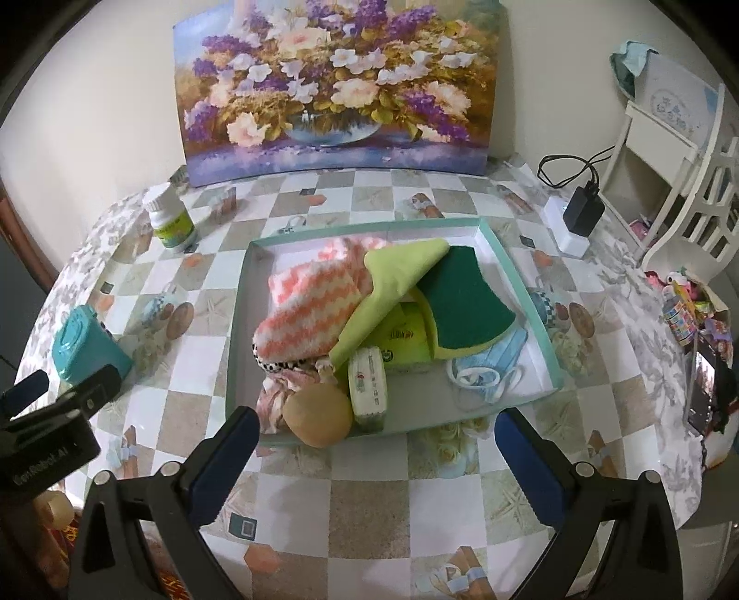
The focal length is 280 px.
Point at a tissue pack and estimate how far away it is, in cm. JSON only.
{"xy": [367, 388], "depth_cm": 17.7}
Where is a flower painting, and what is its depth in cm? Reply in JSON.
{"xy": [333, 88], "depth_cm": 34.6}
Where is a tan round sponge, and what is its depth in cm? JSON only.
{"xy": [319, 413], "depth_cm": 19.0}
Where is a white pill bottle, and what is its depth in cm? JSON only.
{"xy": [171, 222], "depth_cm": 30.4}
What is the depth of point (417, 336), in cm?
24.0
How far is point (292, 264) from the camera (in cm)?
32.0
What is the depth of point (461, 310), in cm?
22.4
